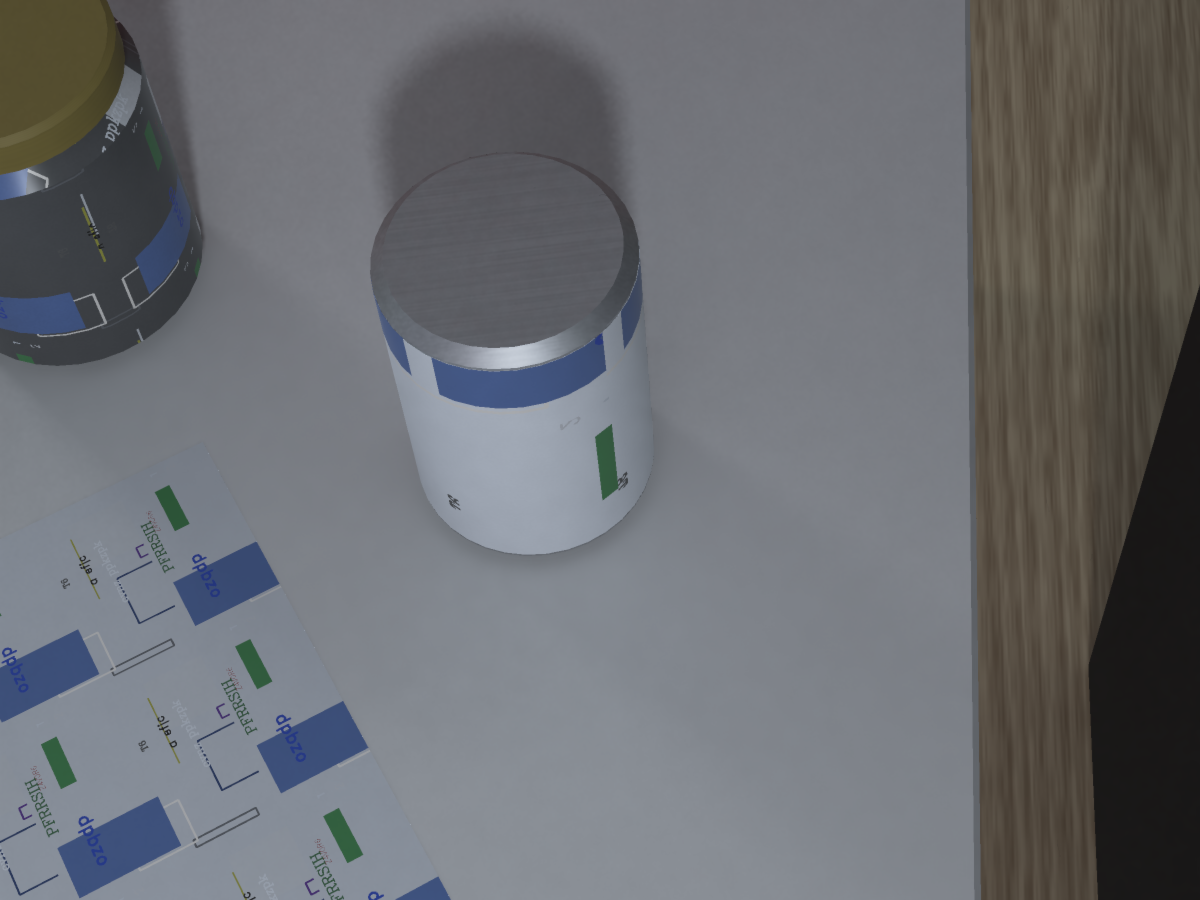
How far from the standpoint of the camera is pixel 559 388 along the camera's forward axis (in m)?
0.591

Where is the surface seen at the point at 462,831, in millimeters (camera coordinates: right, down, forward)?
(-39, 109, 623)

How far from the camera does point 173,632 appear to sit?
0.662 m

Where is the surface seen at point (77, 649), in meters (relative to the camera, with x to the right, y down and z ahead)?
(-0.158, 0.060, 0.661)

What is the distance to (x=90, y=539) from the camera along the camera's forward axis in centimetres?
68.2

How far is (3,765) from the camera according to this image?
0.642 metres

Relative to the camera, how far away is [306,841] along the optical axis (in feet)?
2.048

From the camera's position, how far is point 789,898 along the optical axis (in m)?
0.607

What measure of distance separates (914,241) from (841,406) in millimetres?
70

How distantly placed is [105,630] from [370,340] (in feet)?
0.422

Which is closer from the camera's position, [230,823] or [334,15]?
[230,823]

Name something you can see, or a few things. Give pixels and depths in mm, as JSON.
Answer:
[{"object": "can", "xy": [518, 349], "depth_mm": 577}]

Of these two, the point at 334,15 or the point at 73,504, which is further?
the point at 334,15

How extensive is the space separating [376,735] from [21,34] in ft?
0.760

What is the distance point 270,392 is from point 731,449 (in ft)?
0.494

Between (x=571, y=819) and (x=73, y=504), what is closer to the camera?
(x=571, y=819)

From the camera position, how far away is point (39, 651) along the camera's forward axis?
2.171ft

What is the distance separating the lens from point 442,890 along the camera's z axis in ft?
2.014
